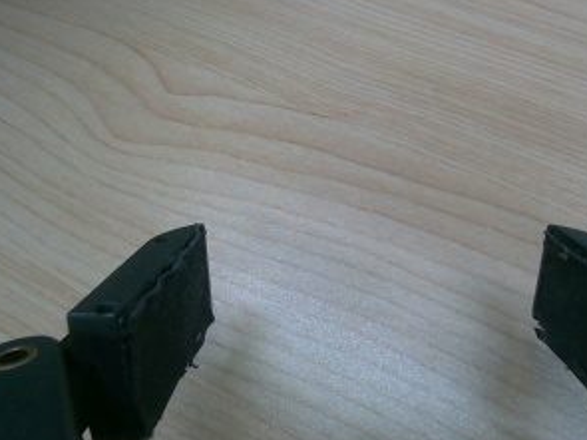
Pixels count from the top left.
**Looking at this photo, what's the depth of the spot at (134, 20)? (Unit: inches) Return JSON.**
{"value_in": 8}

**What is the distance between the spot at (156, 68) and the spot at (432, 335), measured point to point? (Unit: inches) Return JSON.**
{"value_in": 6}

**How much distance separates the camera from the spot at (148, 140)? (Unit: inches) Return JSON.**
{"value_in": 6}

**depth of the spot at (156, 68)
(Unit: inches) Return JSON.**
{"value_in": 7}

